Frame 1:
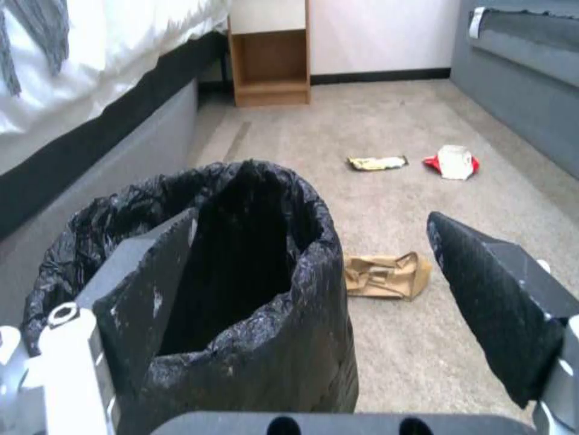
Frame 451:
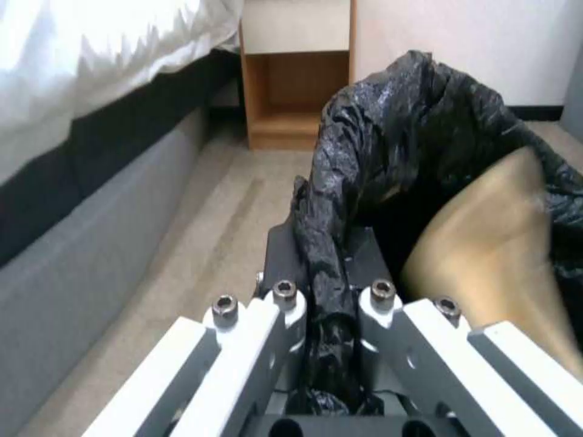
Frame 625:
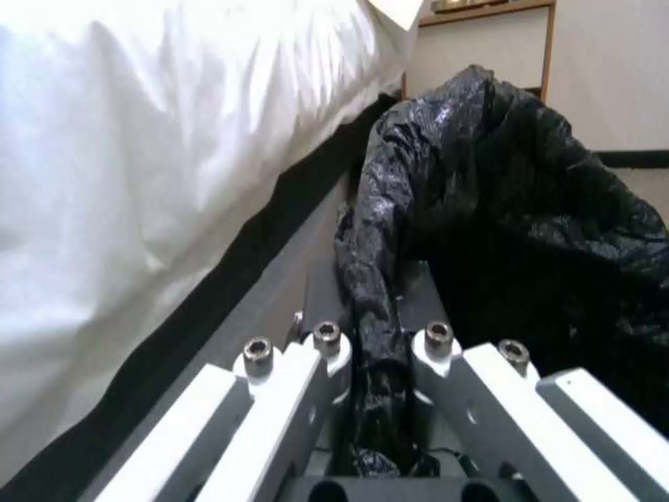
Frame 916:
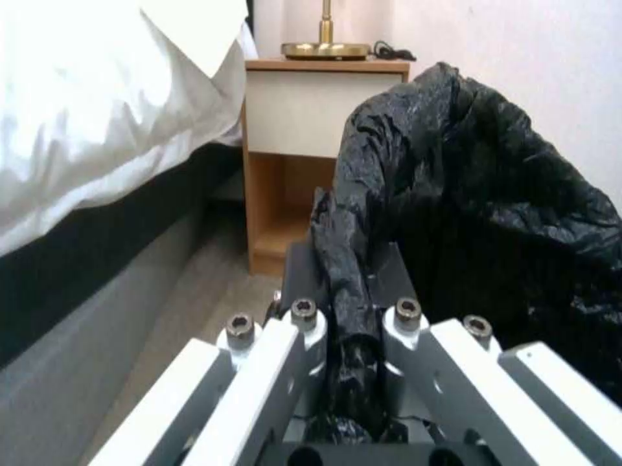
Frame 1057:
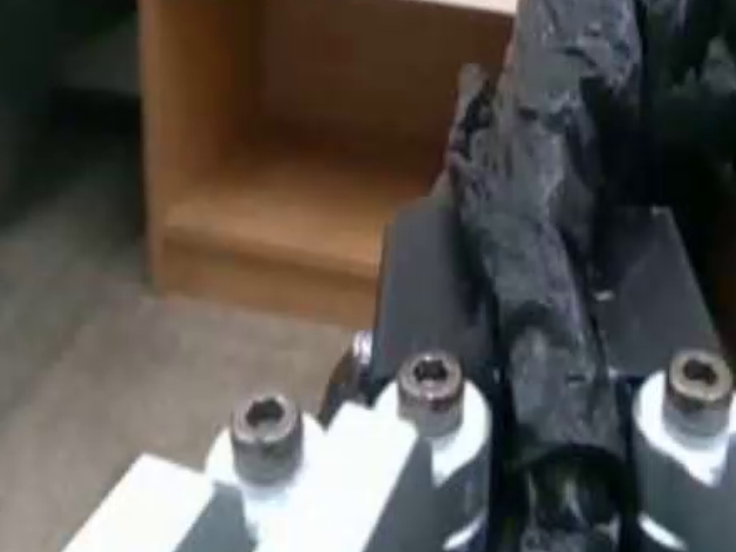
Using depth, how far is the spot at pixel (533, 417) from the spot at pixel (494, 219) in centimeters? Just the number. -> 2.5
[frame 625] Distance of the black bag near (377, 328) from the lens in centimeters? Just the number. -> 10.1
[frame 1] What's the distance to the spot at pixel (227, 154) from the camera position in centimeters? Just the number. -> 113.5
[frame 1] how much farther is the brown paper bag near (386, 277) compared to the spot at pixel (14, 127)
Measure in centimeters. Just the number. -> 18.1
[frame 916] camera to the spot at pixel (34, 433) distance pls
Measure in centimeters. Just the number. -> 39.9
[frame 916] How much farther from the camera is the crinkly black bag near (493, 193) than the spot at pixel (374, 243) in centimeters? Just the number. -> 4.8
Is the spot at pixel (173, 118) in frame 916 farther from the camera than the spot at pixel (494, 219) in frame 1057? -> Yes.
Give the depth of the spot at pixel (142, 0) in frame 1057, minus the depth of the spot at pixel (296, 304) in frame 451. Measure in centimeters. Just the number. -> 68.4
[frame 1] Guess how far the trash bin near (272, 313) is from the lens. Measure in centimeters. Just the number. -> 19.5
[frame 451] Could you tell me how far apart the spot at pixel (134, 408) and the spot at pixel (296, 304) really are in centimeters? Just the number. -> 5.0
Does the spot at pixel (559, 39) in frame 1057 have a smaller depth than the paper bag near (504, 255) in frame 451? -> Yes.
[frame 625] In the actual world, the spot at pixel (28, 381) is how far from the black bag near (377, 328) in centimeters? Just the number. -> 23.7
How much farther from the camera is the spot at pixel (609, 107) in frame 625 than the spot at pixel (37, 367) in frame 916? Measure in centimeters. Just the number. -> 70.9
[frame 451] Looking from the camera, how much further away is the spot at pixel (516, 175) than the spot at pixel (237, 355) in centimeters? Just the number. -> 10.2
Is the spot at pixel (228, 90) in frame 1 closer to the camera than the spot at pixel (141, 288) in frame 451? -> No.
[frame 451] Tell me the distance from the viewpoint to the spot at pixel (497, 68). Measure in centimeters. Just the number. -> 116.8
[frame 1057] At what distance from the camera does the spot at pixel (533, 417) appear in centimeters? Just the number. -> 10.0
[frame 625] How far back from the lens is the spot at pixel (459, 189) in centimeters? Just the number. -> 15.8
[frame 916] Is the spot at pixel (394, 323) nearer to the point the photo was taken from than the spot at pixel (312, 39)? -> Yes.
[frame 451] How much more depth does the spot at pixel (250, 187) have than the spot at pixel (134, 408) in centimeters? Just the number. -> 89.5
